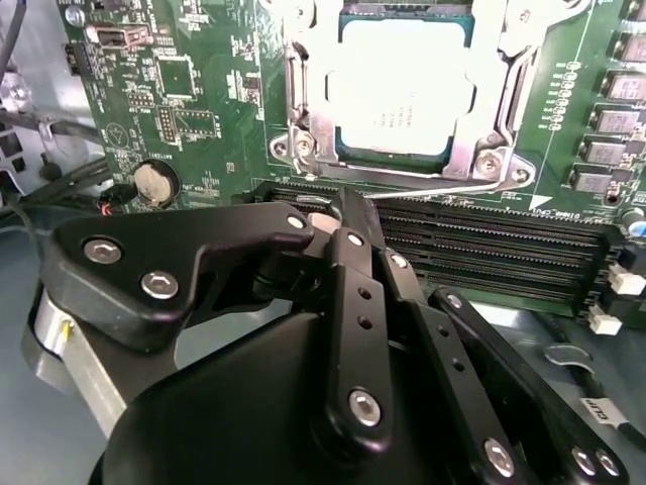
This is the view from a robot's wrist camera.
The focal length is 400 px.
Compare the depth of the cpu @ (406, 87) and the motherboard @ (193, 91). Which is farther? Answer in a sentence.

The motherboard is the farther one.

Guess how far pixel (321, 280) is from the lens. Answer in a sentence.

That's 115 mm.

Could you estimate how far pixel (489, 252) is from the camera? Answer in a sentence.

The camera is 166 mm from pixel (489, 252).

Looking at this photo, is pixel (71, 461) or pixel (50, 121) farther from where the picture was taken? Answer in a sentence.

The farther one is pixel (50, 121).

